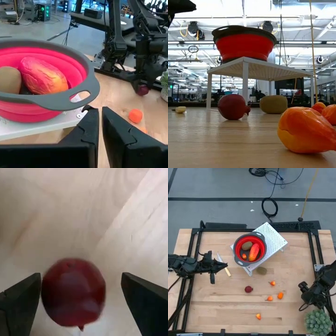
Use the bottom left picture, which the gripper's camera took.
**Camera-to-dark red fruit at (x=74, y=291) range? Answer in inches.**
4 inches

**Can you tell how far the spot at (x=62, y=186) is from the camera? Answer in inches.**
5 inches

**What's the z-distance of the spot at (x=86, y=326) from the camera? Answer in inches.**
5 inches

**Please determine how far apart the spot at (x=10, y=268) and the dark red fruit at (x=74, y=291) are. Answer in inches.**
3 inches

**Estimate depth: the spot at (x=114, y=221). Answer in inches.**
5 inches

**What depth does the camera see the spot at (x=76, y=242) at? Answer in inches.**
5 inches

